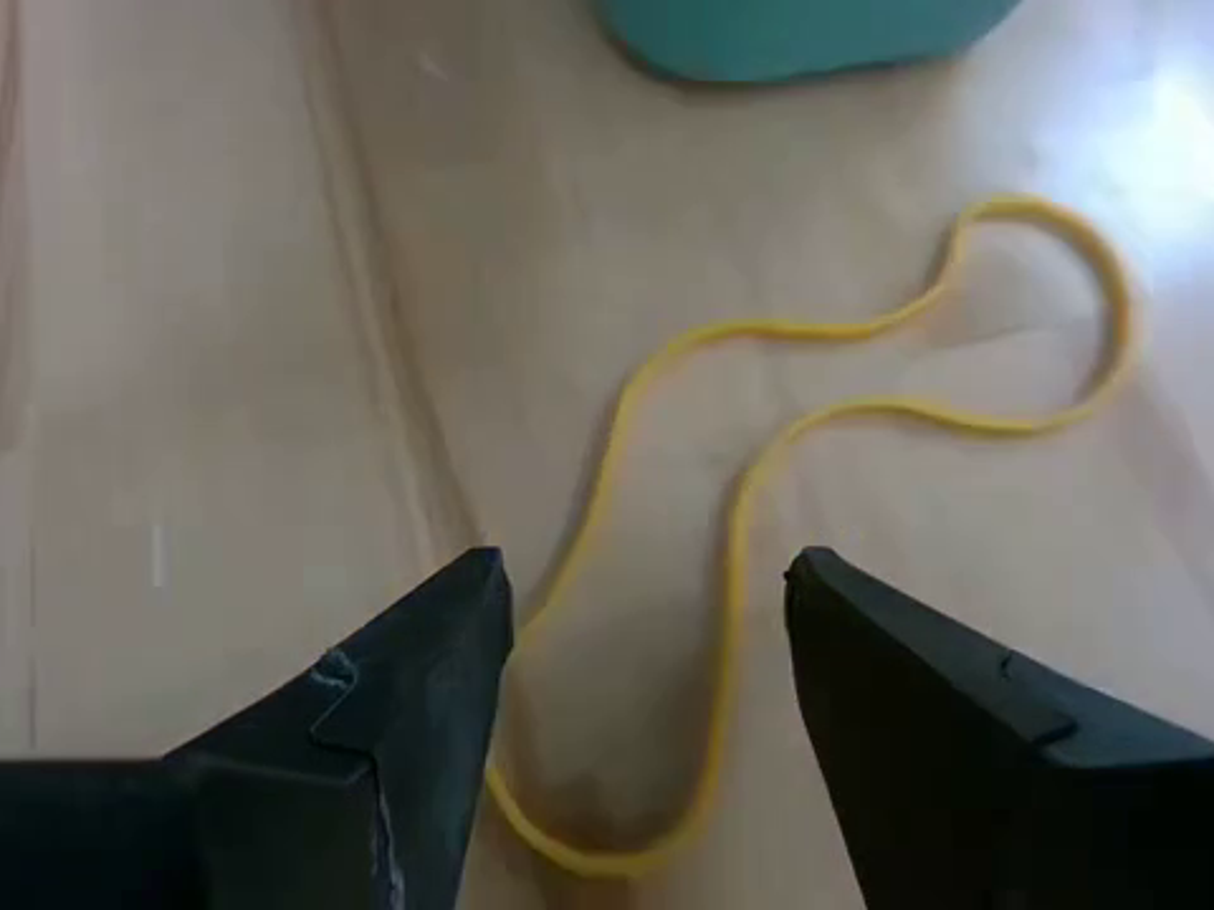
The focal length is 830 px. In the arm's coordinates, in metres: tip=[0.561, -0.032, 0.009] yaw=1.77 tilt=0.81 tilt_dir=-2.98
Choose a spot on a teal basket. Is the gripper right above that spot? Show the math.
Teal basket: pixel (706, 39)
Going straight down, the gripper lands at: (652, 605)
Gap right in the picture ≈ 0.011 m
Gap up in the picture ≈ 0.097 m
Picture right, in the arm's axes = (cos(yaw), sin(yaw)) = (cos(1.77), sin(1.77)) = (-0.198, 0.980)
Picture up, in the arm's axes = (-sin(yaw), cos(yaw)) = (-0.980, -0.198)
Move = gap right · picture right + gap up · picture up = 0.011 · (-0.198, 0.980) + 0.097 · (-0.980, -0.198) = (-0.097, -0.008) m
Goal = tip + move = (0.561, -0.032) + (-0.097, -0.008) = (0.464, -0.040) m
Distance to move = √((-0.097)² + (-0.008)²) = 0.097 m
Lined up (within 0.02 m)? 0.097 ≥ 0.02, so no
